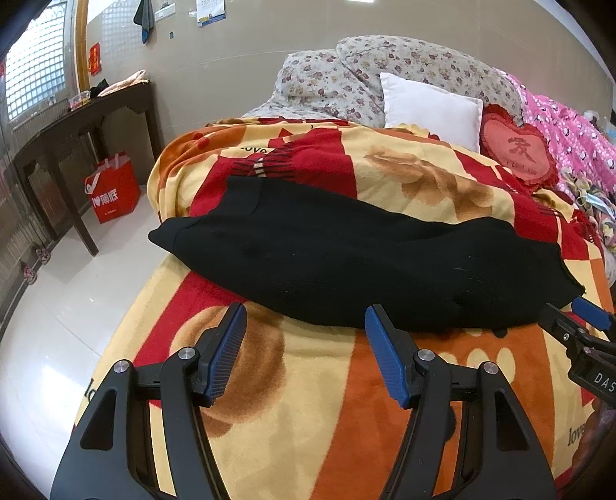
Question: Depth to the red bag, please. (Unit: inches)
Answer "null" if you can't see it.
Answer: About 42.3 in.

Question: Estimate depth: the patterned blanket at 293,415. (Unit: inches)
Answer "null" if you can't see it.
Answer: About 5.7 in.

